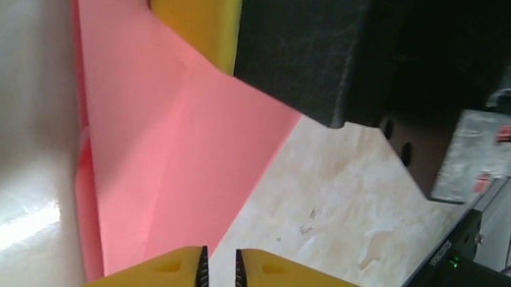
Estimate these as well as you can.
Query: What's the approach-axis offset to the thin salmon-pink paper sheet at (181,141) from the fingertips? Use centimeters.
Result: 6.0 centimeters
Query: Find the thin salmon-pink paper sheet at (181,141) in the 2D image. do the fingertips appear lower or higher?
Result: Lower
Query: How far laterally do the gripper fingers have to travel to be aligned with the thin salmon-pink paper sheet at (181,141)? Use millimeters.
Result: Left: 16 millimeters
